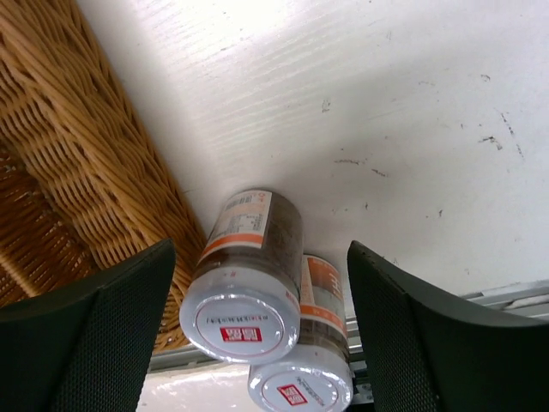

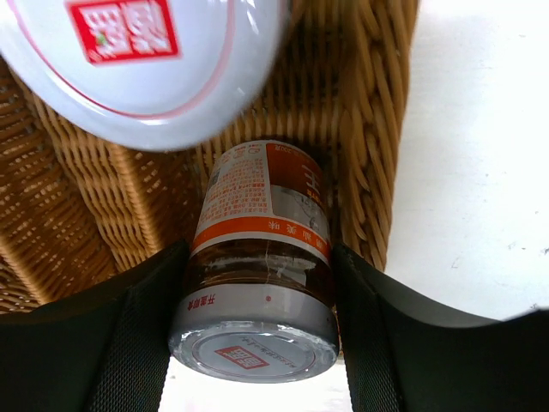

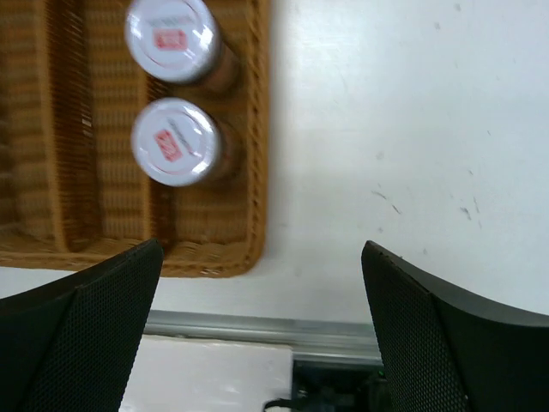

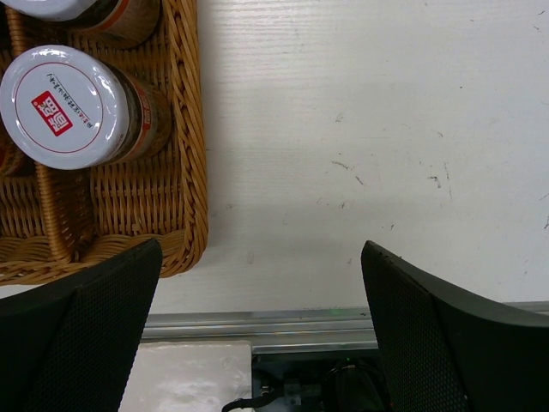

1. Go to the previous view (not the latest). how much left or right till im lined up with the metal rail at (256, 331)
1.4 centimeters to the left
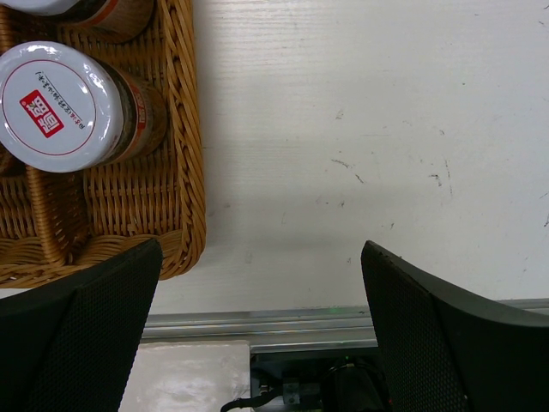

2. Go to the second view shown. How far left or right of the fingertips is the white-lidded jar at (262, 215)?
0.2 centimeters to the right
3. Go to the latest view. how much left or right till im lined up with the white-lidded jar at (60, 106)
9.7 centimeters to the left
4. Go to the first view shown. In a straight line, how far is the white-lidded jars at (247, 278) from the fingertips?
1.7 centimeters
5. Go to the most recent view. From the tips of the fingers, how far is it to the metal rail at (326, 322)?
21.5 centimeters
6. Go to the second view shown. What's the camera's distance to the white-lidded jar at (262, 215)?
12.1 centimeters
